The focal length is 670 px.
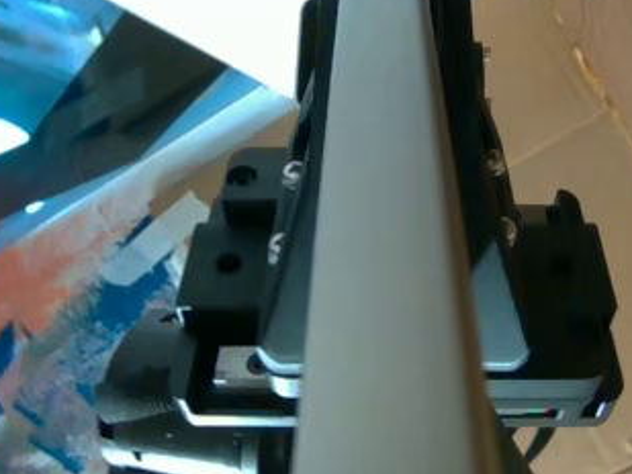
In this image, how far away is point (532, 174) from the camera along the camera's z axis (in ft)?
2.616

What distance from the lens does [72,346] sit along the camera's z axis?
957 mm

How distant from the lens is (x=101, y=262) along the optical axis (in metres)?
0.945

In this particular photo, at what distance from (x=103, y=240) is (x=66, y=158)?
0.135 metres

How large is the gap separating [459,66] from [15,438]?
1.021 m

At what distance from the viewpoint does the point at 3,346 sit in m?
0.989

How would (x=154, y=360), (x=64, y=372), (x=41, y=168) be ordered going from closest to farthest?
1. (x=154, y=360)
2. (x=41, y=168)
3. (x=64, y=372)

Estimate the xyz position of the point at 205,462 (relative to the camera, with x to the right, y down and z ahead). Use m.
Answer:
(-0.035, 0.073, 0.225)

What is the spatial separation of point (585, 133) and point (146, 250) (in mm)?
591

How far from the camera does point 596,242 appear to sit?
0.160 meters

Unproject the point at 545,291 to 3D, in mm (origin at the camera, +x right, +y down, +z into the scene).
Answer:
(54, 13, 151)

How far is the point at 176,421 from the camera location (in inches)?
8.84

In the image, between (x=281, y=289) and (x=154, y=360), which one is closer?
(x=281, y=289)

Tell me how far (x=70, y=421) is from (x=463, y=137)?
955 mm

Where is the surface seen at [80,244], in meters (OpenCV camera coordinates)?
(-0.318, 0.008, 0.954)

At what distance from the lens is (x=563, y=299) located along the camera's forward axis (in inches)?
5.81

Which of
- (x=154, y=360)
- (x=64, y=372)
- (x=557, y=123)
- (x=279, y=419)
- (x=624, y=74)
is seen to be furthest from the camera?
(x=64, y=372)

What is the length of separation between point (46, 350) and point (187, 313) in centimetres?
88.2

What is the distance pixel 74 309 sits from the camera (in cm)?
95.7

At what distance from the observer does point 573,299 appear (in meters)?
0.147

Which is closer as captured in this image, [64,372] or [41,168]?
[41,168]

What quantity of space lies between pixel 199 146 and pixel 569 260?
0.781m

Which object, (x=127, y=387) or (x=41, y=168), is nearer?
(x=127, y=387)
